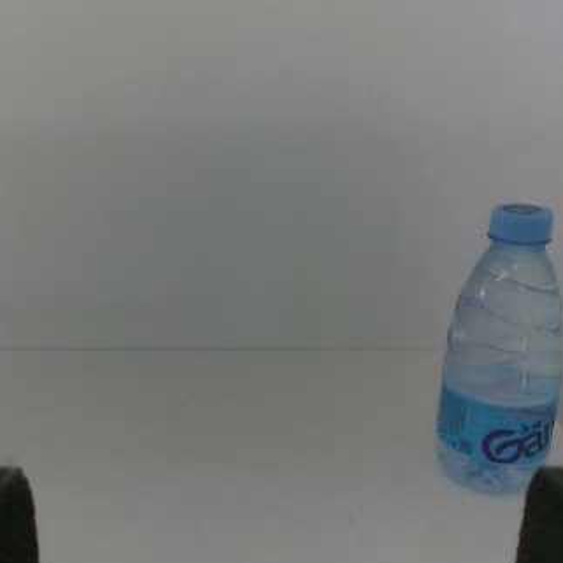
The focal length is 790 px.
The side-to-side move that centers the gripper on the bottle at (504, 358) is 5 in right.
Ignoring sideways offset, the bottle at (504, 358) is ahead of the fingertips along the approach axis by 12 in.
